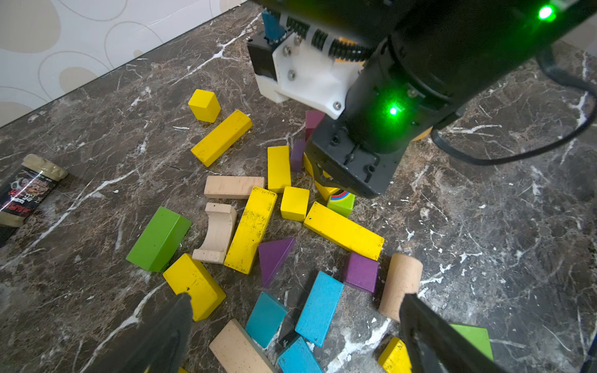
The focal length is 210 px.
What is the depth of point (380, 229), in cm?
25.9
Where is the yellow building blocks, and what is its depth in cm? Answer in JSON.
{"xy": [250, 230], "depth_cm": 23.8}
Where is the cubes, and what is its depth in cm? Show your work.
Location: (204, 104)
Edges: (201, 120), (208, 91)
Size in the image = sqrt((208 - 201)**2 + (120 - 91)**2) = 30 px
Actual size ~ 4.2 cm
Distance from the camera = focal length * actual size / size in the image = 210 * 4.2 / 30 = 29.4 cm
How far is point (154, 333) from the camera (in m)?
0.07
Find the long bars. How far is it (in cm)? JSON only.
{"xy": [344, 230], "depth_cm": 24.3}
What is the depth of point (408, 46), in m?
0.10
